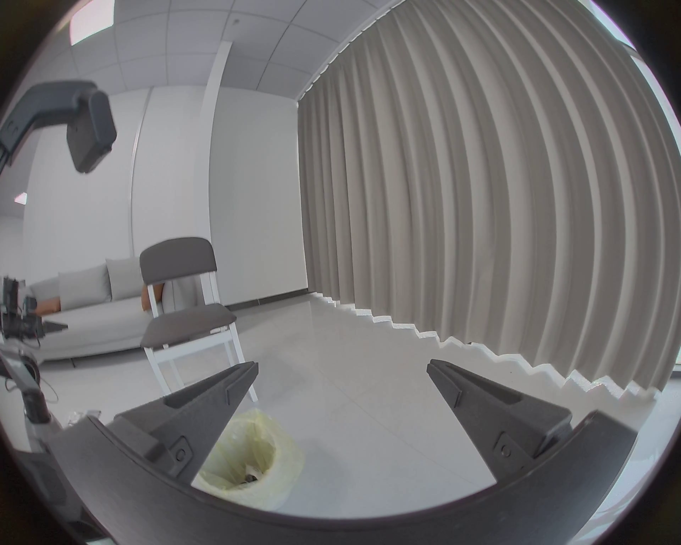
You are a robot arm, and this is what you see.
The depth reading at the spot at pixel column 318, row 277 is 2.33 metres.
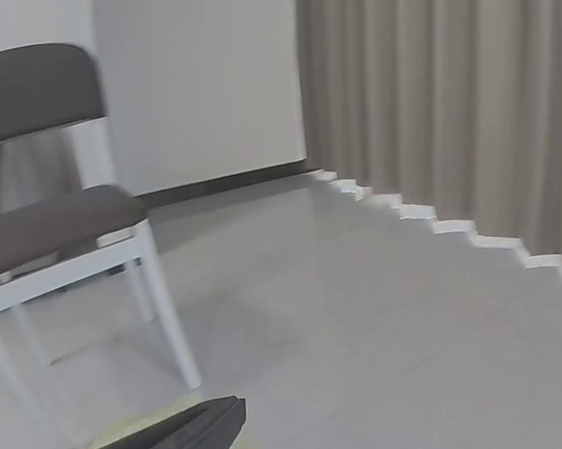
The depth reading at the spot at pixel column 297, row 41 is 2.26 metres.
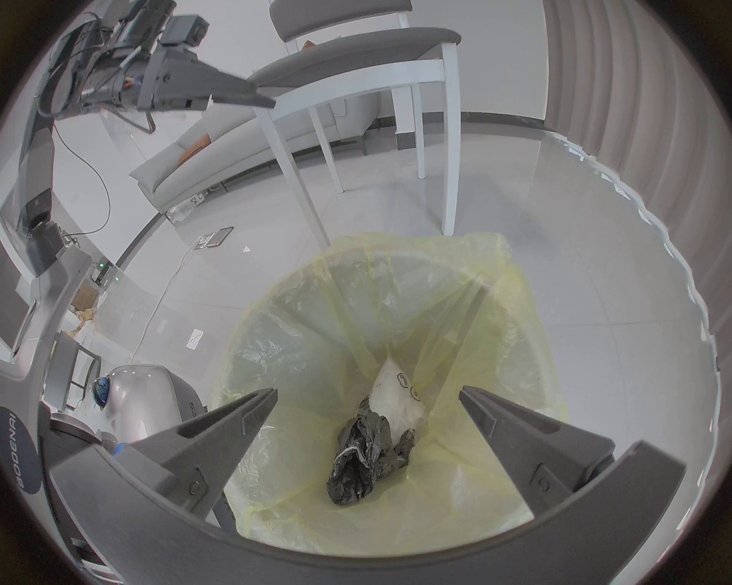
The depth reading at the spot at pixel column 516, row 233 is 0.44 metres.
